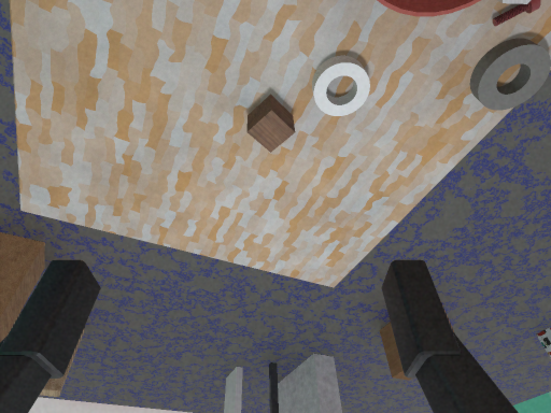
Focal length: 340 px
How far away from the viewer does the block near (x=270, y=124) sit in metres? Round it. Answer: 0.36m
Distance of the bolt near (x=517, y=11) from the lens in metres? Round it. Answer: 0.32m
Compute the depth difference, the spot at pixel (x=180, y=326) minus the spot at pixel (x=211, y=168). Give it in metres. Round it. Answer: 2.16m
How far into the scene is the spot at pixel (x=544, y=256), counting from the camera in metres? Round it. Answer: 2.15m
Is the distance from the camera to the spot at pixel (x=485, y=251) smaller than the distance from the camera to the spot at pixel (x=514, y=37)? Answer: No
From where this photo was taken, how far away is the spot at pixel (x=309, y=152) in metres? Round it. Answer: 0.43m
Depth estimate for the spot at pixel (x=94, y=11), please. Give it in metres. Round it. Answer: 0.31m
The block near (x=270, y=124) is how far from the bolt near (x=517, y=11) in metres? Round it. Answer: 0.25m
